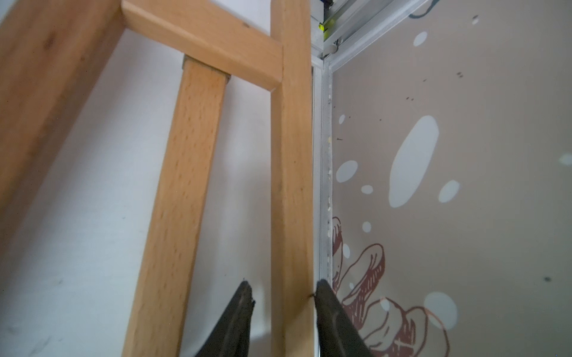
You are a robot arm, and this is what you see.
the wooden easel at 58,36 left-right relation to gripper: left
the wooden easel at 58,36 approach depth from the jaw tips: 0.2 inches
